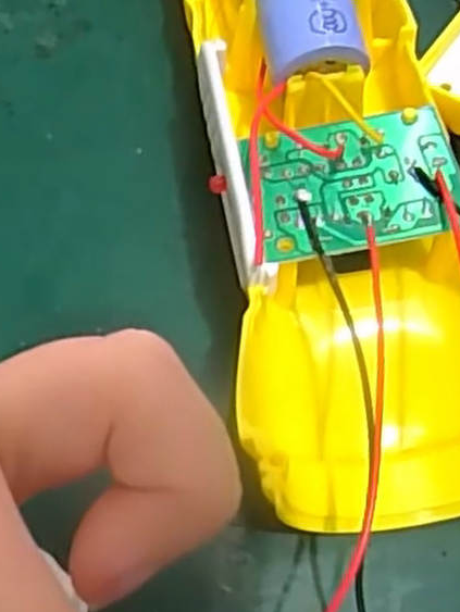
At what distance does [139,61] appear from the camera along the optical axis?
18.7 cm

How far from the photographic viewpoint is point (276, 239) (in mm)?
137

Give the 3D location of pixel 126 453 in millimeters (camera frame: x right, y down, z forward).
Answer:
(-11, 16, 92)

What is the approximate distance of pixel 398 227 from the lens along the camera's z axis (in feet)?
0.450

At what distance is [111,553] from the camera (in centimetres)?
9.2

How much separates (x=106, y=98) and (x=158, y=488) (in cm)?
11.3

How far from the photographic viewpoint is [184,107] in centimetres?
18.0

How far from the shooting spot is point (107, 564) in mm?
93

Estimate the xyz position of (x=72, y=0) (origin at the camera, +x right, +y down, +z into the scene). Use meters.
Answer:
(-0.037, -0.070, 0.194)

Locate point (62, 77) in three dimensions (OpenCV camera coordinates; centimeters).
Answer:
(-3.7, -5.0, 18.5)

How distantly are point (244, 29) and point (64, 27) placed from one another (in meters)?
0.051

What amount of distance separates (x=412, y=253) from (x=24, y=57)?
0.098 meters

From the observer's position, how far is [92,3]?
0.636ft

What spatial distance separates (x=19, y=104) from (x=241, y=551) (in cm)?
10.5

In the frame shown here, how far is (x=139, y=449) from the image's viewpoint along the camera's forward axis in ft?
0.301

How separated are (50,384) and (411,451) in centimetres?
7.4

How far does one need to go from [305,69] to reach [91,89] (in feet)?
0.181

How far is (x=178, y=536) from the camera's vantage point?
0.304ft
